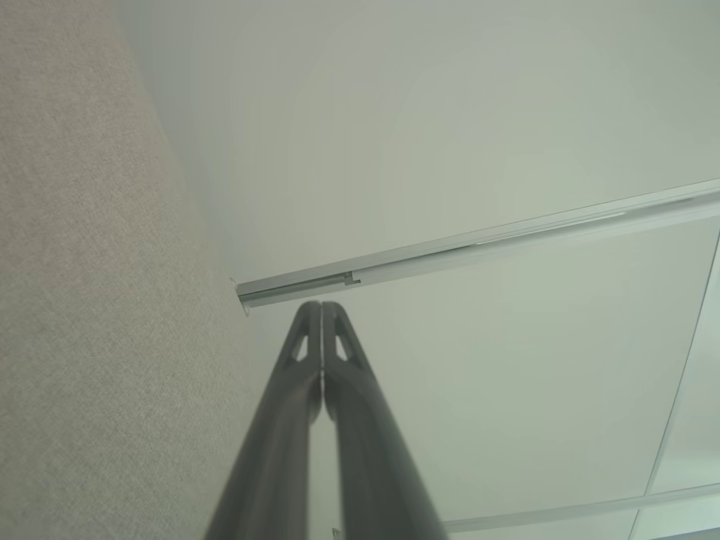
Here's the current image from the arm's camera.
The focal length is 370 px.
From where the picture was taken, the spot at pixel (555, 61) is about 54.5 cm away.
The spot at pixel (152, 153) sits 30.1 cm from the camera.
Seen from the camera, the spot at pixel (175, 249) lies at a depth of 30.1 cm.
The picture puts the spot at pixel (469, 145) at a depth of 61.4 cm.
Going straight from the spot at pixel (555, 61) to the spot at pixel (700, 218) covers 39.8 cm.
Between the spot at pixel (706, 41) and the spot at pixel (700, 218), the one more in the foreground is the spot at pixel (706, 41).
Looking through the camera, the spot at pixel (445, 246) is about 70.8 cm away.
